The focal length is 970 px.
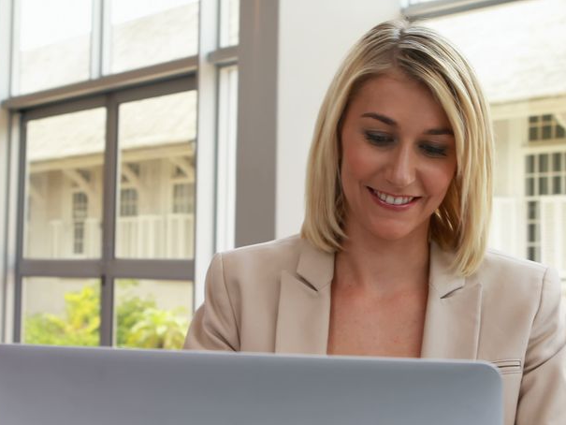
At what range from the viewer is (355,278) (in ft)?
4.95

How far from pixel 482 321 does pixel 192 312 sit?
447 centimetres

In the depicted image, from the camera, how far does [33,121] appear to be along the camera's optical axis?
24.6 feet

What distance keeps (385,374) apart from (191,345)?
741mm

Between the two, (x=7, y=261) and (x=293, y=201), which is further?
(x=7, y=261)

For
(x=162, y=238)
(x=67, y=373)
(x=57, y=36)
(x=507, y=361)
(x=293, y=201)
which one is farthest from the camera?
(x=57, y=36)

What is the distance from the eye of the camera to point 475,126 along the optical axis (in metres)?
1.34

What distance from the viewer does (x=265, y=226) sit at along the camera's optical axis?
4.29 metres

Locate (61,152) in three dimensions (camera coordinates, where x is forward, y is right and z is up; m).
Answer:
(7.19, -1.61, 0.44)

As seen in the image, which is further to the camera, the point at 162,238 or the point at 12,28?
the point at 12,28

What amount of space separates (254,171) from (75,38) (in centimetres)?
314

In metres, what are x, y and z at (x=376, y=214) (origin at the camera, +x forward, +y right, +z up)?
(1.41, 0.14, 0.00)

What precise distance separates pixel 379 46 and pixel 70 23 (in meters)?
5.97

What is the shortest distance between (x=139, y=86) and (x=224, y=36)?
94cm

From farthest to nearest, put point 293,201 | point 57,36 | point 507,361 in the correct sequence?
point 57,36, point 293,201, point 507,361

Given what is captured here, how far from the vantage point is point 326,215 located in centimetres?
151

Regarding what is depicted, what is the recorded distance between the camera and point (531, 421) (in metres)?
1.22

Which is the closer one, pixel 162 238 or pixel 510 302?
pixel 510 302

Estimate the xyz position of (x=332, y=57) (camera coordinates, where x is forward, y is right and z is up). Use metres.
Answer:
(4.44, 0.23, 0.71)

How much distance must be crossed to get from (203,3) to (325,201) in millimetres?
4277

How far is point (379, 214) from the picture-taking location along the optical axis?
1.41m

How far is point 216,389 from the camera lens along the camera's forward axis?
2.44 feet

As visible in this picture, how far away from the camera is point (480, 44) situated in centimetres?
437
